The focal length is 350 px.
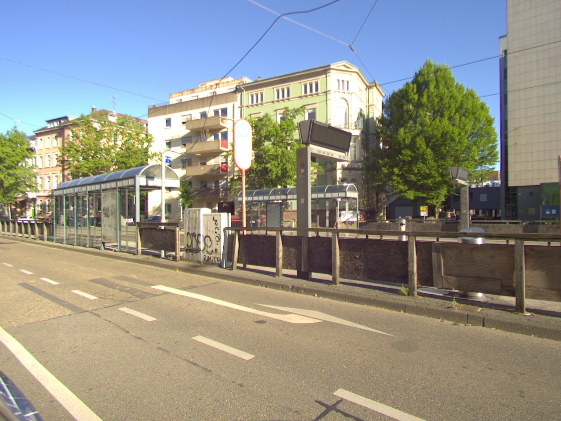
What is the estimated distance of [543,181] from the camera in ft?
105

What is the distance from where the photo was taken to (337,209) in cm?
2021

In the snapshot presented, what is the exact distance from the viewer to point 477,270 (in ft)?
16.3

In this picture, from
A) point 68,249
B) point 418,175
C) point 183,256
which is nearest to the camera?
point 183,256

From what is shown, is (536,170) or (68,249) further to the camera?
(536,170)

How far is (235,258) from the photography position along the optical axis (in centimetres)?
828

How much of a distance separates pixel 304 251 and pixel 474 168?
98.7 feet

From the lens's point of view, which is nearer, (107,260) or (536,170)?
(107,260)

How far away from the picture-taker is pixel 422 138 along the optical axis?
2853 cm

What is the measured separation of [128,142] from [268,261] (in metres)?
41.7

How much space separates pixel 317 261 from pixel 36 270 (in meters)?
7.81

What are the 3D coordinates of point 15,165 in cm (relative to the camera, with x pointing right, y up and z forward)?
(-4162, 680, 5489)

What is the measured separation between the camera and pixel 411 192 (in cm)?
2975

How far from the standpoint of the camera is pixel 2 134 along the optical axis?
56.3 meters

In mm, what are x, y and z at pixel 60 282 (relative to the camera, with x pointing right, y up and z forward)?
(-4867, -1546, 7748)

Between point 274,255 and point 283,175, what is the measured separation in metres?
25.5

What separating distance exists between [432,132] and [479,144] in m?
4.87

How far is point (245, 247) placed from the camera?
821 centimetres

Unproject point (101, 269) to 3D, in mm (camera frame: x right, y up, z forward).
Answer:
(-4815, -1543, 9402)

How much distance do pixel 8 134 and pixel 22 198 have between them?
1216cm

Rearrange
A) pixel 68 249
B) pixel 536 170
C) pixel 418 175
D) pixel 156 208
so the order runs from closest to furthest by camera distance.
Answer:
1. pixel 68 249
2. pixel 418 175
3. pixel 536 170
4. pixel 156 208

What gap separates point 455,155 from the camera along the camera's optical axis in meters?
31.7

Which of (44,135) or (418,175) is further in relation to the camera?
(44,135)
